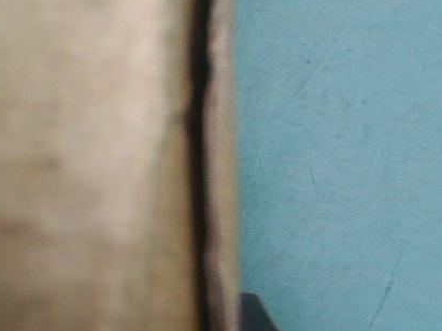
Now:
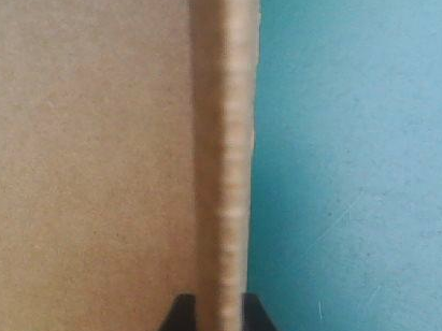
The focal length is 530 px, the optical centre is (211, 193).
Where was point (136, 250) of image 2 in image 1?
out of view
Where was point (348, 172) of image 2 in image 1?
[323, 9]
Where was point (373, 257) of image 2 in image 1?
[371, 104]
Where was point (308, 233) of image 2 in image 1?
[285, 89]
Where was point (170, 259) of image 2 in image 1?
out of view
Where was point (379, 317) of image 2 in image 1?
[391, 174]
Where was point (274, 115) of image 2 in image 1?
out of view
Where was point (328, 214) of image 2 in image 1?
[307, 62]
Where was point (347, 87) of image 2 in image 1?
out of view
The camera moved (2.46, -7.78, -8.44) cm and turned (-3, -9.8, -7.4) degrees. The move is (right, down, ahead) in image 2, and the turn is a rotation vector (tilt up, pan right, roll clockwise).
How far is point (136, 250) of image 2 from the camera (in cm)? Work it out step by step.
Same point in image 1: out of view, so can't triangulate
Depth by eye ≈ 17.0 cm
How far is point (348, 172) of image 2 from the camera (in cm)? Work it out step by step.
Same point in image 1: (323, 9)
Lens distortion: small
Without the rotation = (323, 9) rotated by (3, 9.8, 7.4) degrees = (453, -11)
Shift in y = -11 − 172 = -183 px
Pixels from centre = -11 − 193 = -204 px
Depth = (focal length × move down − pixels from centre × move ahead) / shift = (530 × (-7.78) − (-204) × (-8.44)) / (-183) = (-4123.4 − 1721.76) / (-183) = -5845.16 / (-183) = 31.9 cm
